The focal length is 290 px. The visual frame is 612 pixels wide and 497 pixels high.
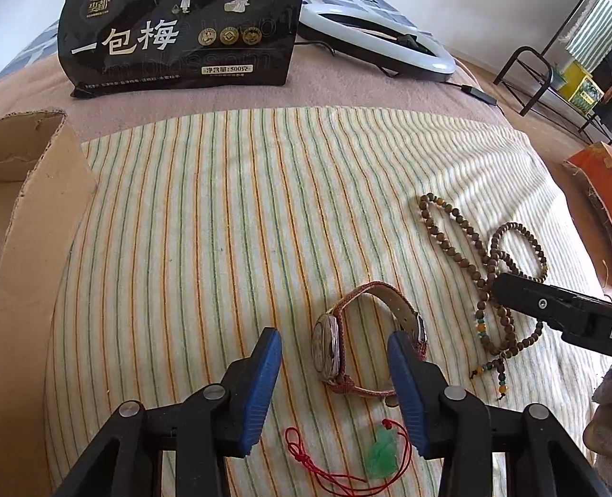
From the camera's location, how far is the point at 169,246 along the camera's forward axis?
0.152 metres

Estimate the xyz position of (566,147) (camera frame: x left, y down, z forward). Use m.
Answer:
(-1.679, -0.701, 1.267)

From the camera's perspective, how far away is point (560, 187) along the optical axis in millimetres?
954

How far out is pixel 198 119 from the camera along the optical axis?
19.9cm

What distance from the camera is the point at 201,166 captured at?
182 mm

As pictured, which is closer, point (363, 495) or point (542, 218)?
point (363, 495)

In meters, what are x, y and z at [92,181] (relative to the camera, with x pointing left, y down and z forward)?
(0.142, -0.045, 0.152)

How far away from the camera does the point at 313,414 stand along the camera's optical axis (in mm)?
126

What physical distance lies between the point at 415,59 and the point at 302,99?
0.553 ft

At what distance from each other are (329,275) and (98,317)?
132 mm

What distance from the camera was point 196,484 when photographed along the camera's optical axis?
0.043m

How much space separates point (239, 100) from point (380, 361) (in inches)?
9.05

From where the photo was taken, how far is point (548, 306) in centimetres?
10.8

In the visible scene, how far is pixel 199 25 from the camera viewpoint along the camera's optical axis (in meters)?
0.187

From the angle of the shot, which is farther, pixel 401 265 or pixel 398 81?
pixel 398 81

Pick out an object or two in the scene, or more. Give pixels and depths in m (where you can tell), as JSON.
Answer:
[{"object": "open cardboard box", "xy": [22, 191]}, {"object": "watch", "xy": [326, 352], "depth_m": 0.127}, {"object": "striped towel", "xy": [217, 210], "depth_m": 0.169}, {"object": "black snack bag", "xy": [179, 34], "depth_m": 0.189}, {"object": "green jade pendant", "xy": [381, 457], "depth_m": 0.119}, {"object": "necklace", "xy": [488, 267]}]

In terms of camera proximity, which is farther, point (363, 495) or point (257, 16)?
point (257, 16)

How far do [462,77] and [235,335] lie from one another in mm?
507
